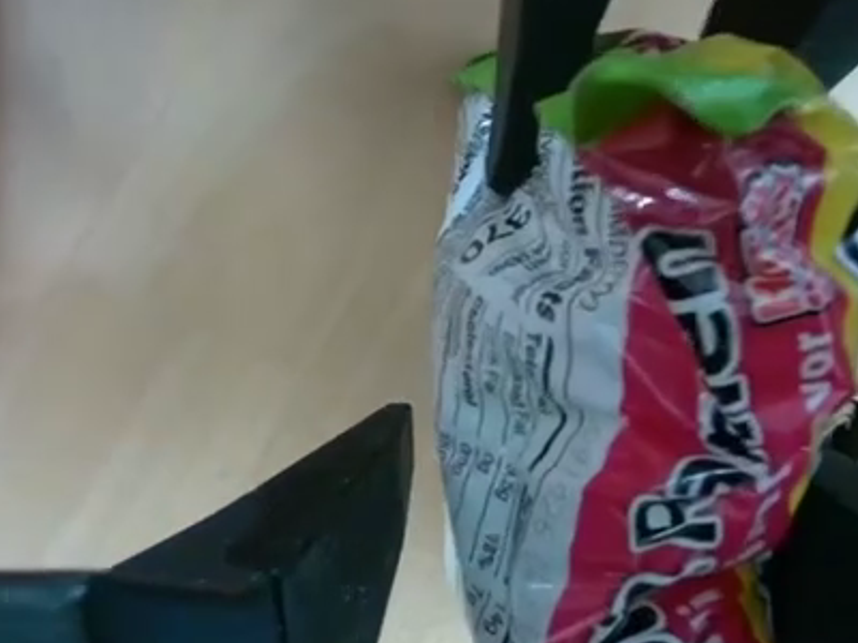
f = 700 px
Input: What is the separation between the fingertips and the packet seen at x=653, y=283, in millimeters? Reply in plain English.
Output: The packet seen at x=653, y=283 lies roughly 50 mm from the fingertips.
